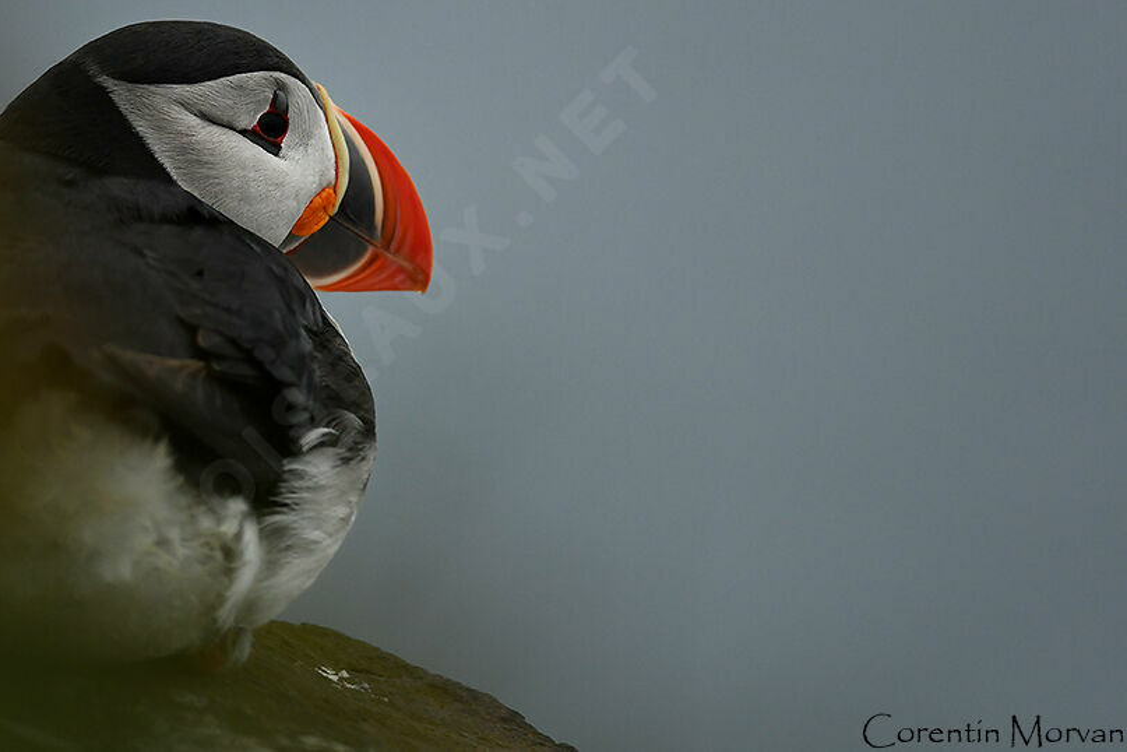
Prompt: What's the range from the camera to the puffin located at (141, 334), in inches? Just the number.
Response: 18.5

